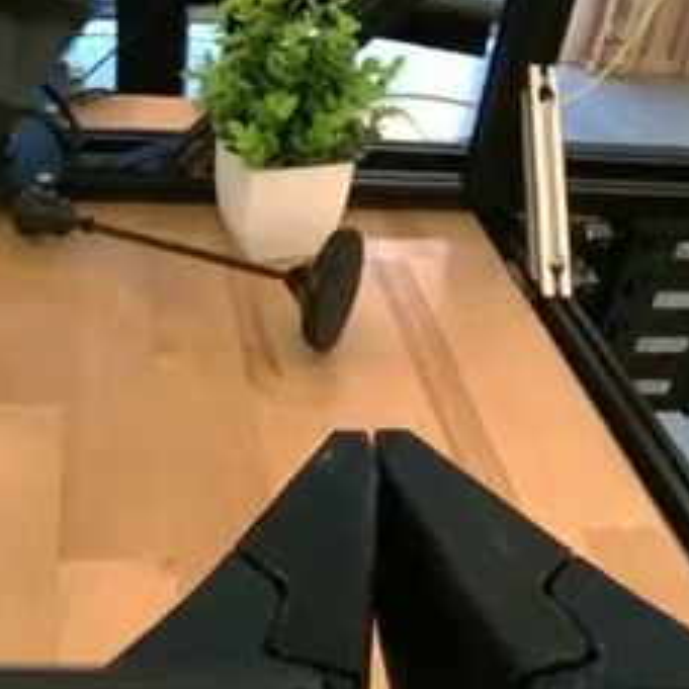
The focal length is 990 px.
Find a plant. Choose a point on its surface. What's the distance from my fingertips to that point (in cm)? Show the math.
Where the fingertips would meet: at (364, 473), depth ≈ 11.0 cm
Plant: at (295, 92), depth ≈ 56.5 cm
Forward = object depth − fingertip depth = 56.5 − 11.0 = 45.5 cm
Right of the fingertips ≈ 0.3 cm
Down from the fingertips ≈ -13.9 cm
Distance = √(forward² + right² + down²) = √(45.5² + 0.3² + (-13.9)²) = 47.6 cm
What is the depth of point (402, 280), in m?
0.629
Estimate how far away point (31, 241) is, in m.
0.617
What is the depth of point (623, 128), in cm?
314.9
